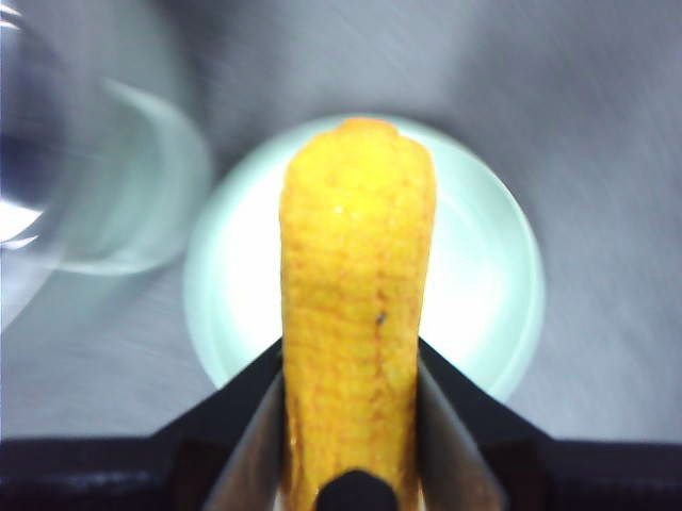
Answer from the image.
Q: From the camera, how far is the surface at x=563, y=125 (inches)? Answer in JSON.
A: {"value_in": 11.5}
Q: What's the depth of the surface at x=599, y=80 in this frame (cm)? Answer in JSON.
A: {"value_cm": 29.1}
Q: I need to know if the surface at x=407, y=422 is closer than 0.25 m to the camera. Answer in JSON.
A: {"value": true}
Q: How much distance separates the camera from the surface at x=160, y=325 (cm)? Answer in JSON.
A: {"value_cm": 29.5}
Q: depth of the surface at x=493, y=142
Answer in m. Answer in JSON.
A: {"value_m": 0.290}
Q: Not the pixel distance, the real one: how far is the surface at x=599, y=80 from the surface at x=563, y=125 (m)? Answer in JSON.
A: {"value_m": 0.034}
